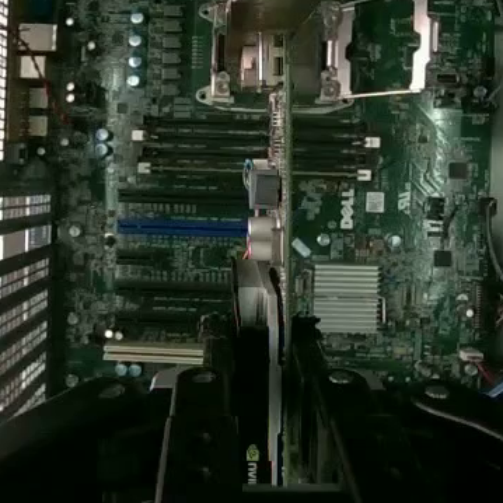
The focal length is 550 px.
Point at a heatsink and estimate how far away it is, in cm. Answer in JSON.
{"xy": [348, 297], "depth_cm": 35.4}
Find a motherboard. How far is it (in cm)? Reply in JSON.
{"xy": [400, 198], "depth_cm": 35.6}
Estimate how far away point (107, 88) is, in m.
0.364
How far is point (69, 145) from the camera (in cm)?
36.4
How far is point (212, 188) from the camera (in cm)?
36.0
